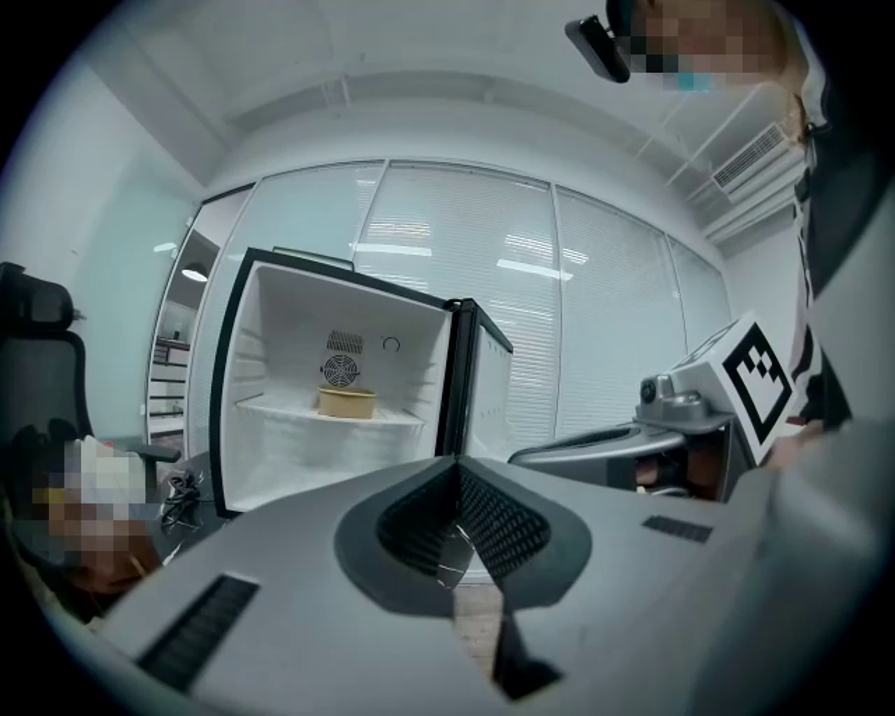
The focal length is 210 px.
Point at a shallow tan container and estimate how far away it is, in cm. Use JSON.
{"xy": [346, 403], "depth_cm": 35.7}
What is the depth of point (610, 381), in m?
0.971
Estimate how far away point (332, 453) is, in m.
0.474
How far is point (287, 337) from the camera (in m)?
0.441
